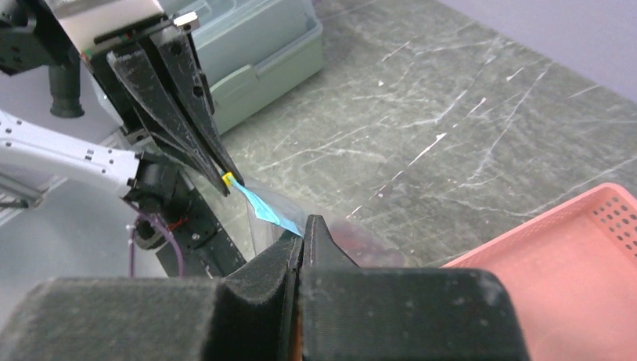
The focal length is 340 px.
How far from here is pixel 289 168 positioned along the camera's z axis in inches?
26.26

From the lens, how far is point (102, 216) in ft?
2.29

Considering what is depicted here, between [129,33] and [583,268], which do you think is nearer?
[129,33]

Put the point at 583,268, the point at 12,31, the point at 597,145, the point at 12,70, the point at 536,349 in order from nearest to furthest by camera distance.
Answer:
1. the point at 12,31
2. the point at 12,70
3. the point at 536,349
4. the point at 583,268
5. the point at 597,145

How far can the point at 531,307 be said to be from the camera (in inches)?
18.85

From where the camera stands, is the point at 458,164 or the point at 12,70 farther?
the point at 458,164

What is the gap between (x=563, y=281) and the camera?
48.6cm

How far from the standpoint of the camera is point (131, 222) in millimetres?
674

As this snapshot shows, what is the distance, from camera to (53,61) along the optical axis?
0.950ft

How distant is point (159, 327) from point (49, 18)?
351 mm

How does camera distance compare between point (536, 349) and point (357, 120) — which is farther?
point (357, 120)

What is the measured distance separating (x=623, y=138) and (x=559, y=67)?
180mm

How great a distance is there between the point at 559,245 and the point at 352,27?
0.63 m

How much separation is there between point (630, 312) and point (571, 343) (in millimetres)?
92

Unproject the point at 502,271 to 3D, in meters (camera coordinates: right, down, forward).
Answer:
(0.278, 0.137, 0.508)

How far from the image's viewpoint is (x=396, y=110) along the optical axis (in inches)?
26.81

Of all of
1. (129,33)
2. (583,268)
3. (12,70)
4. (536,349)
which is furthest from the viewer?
(583,268)

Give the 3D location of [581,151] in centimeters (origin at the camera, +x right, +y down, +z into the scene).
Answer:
(45.2, -5.0, 57.0)

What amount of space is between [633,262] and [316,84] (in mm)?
627

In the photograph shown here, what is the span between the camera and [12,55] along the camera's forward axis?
0.28 meters

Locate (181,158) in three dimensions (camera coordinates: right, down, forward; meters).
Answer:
(-0.113, -0.018, 0.282)

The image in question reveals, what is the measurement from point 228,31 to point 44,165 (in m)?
0.34

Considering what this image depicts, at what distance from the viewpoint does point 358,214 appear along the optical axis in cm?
59.6
